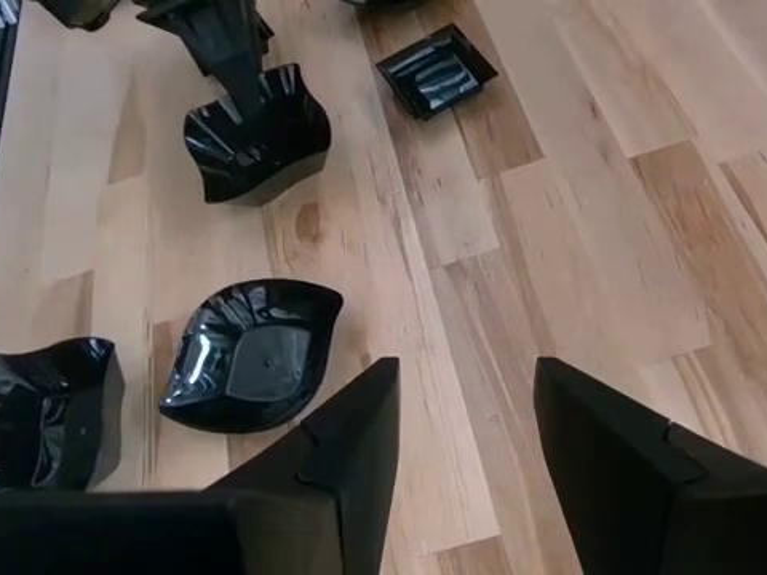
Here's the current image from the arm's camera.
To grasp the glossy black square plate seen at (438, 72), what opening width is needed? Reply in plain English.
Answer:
My estimate is 6.0 cm.
